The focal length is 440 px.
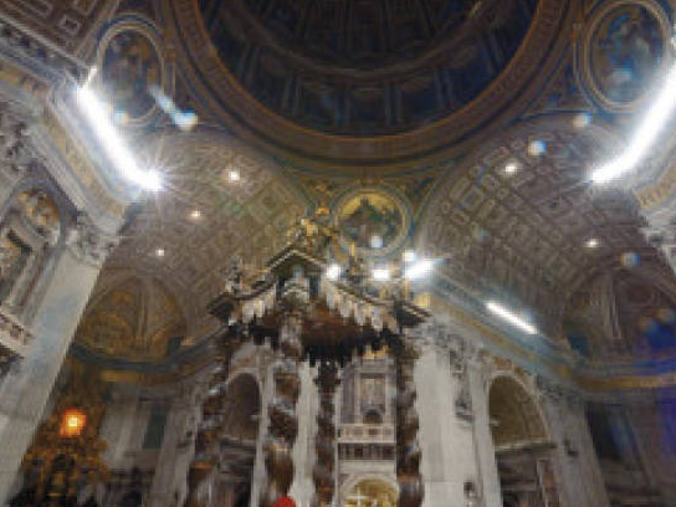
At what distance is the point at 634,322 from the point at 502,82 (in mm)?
11678

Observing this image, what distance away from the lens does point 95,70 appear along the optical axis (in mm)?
9752

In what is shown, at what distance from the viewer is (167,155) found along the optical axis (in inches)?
496

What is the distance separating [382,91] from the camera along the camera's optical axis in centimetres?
1539

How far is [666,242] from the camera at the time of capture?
30.2ft

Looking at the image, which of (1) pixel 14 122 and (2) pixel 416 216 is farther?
(2) pixel 416 216

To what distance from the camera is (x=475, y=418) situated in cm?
1213

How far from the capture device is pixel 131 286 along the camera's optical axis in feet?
60.2

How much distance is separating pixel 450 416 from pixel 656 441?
9837 millimetres

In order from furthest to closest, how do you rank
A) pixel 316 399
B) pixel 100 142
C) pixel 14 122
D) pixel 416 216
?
pixel 416 216
pixel 316 399
pixel 100 142
pixel 14 122

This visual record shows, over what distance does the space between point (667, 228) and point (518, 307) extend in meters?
8.00

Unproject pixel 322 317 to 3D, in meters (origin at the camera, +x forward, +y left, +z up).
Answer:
(7.20, 0.25, -1.03)

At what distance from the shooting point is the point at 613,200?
14570 mm

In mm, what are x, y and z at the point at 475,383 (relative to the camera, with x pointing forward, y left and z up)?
(12940, -3949, -3733)

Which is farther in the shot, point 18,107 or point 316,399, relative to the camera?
point 316,399

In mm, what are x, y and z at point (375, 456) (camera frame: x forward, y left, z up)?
(11220, -945, -5077)

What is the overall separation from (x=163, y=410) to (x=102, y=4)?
1398 centimetres

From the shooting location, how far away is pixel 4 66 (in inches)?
311

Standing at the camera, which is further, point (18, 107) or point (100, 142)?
point (100, 142)

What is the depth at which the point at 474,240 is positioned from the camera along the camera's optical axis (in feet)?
50.8

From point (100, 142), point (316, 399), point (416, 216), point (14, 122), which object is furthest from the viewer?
point (416, 216)

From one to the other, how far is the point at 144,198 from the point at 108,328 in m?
7.92

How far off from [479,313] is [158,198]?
11072 mm
